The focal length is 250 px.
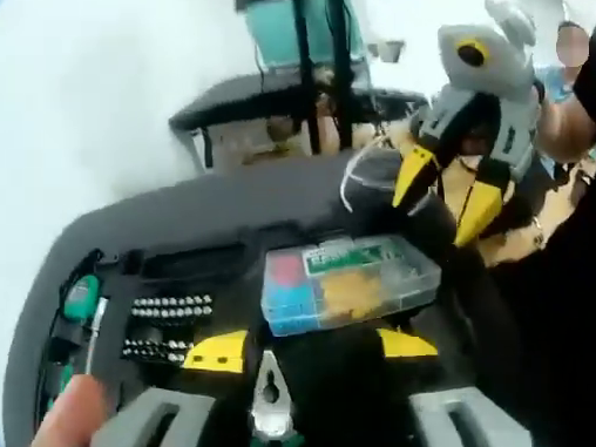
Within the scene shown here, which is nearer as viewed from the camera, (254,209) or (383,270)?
(383,270)

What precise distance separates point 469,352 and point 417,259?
0.075 meters

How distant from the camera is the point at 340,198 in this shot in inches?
10.04

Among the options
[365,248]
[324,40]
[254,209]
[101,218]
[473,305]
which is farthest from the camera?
[324,40]

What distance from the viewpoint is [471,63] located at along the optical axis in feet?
0.392

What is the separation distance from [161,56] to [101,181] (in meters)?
0.654

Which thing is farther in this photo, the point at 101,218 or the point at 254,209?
the point at 101,218

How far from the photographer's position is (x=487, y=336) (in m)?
0.110

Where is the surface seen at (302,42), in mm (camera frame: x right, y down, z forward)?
(5, -545, 603)

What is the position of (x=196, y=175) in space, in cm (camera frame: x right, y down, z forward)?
(-51.0, -23.9, 115.3)

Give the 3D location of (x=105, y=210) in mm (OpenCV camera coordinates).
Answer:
(-366, -24, 363)

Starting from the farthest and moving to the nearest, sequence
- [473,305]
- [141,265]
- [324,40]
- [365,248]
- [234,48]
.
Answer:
[234,48], [324,40], [141,265], [365,248], [473,305]

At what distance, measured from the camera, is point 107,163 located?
55.6 centimetres

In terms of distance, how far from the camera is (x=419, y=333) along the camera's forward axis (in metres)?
0.126

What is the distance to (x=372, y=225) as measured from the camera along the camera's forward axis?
20.9cm

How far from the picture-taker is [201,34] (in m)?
1.096

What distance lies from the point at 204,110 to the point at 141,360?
99.1cm

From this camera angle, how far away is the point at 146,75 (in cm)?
70.1

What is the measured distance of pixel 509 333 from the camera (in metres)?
0.105

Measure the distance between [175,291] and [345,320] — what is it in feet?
0.438

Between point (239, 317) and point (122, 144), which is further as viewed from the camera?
point (122, 144)

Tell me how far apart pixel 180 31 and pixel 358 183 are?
130.0 centimetres

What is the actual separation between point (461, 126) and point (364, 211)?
0.124 m
